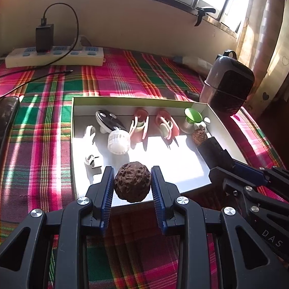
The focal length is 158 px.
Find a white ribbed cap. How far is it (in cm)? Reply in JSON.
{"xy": [118, 141], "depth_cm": 18.1}
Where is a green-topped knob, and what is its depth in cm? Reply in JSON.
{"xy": [192, 116], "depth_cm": 24.2}
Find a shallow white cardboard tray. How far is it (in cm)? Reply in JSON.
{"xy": [183, 180], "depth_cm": 19.3}
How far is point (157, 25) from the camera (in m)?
0.433
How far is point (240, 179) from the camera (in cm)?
11.7
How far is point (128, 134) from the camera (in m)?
0.190
